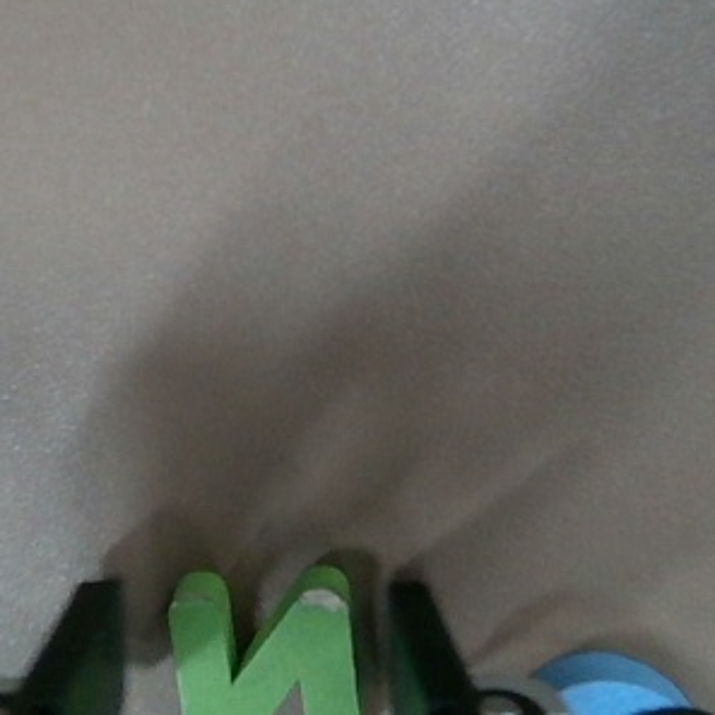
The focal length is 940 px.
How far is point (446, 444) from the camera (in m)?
0.148
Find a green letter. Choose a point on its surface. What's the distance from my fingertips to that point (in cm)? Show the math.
Where the fingertips would meet: pixel (252, 627), depth ≈ 16.4 cm
Green letter: pixel (229, 699), depth ≈ 15.2 cm
Ahead = object depth - fingertip depth = 15.2 - 16.4 = -1.2 cm
Right of the fingertips ≈ -0.3 cm
Down from the fingertips ≈ 0.8 cm
Distance = sqrt(ahead^2 + right^2 + down^2) = sqrt((-1.2)^2 + (-0.3)^2 + 0.8^2) = 1.5 cm
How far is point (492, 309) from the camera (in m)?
0.143
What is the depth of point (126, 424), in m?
0.153
